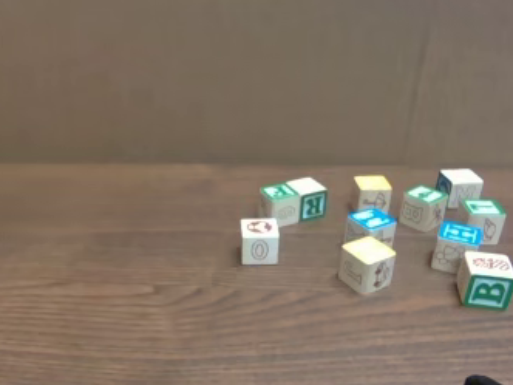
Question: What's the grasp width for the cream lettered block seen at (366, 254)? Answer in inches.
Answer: about 1.5 inches

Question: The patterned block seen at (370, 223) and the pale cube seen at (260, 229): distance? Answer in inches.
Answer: about 3.7 inches

